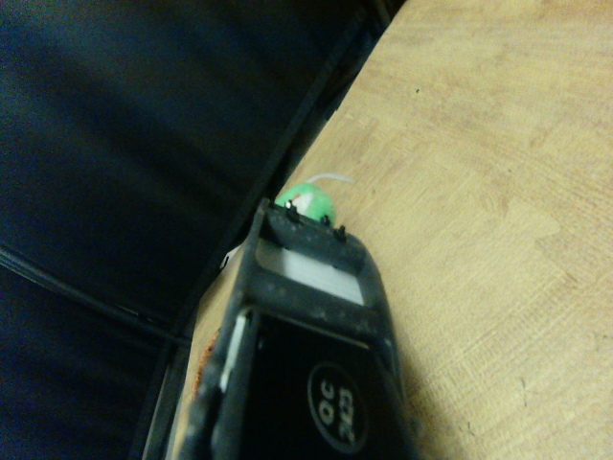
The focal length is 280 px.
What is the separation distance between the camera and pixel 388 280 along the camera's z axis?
0.243m

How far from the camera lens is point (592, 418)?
0.404ft
